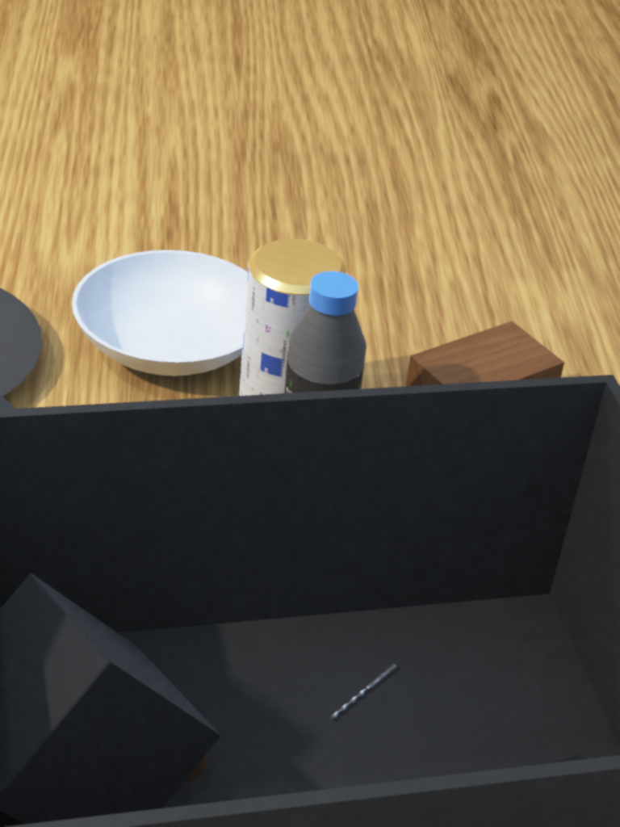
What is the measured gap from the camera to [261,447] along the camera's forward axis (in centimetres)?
77.6

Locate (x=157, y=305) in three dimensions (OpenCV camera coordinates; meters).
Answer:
(-0.118, -0.083, 1.107)

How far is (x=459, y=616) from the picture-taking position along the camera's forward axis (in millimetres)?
878

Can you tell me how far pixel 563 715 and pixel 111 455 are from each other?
0.300 m

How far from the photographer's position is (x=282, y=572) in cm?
84.0

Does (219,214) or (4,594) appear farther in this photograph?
(219,214)

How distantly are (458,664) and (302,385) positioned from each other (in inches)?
7.99

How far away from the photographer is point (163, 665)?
2.713 feet

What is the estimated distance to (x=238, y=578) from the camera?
2.742 ft

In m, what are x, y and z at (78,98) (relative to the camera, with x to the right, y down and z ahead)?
(-0.223, -0.304, 1.384)

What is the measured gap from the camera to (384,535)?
83.8cm

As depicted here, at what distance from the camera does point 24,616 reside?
700 millimetres

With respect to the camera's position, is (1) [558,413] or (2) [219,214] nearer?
(1) [558,413]

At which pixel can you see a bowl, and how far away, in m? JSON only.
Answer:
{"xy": [165, 311], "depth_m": 1.106}

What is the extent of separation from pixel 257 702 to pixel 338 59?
2.874 feet

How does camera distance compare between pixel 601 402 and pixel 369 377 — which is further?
pixel 369 377

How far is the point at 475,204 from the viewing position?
1286 millimetres

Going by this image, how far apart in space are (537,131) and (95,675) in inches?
36.14
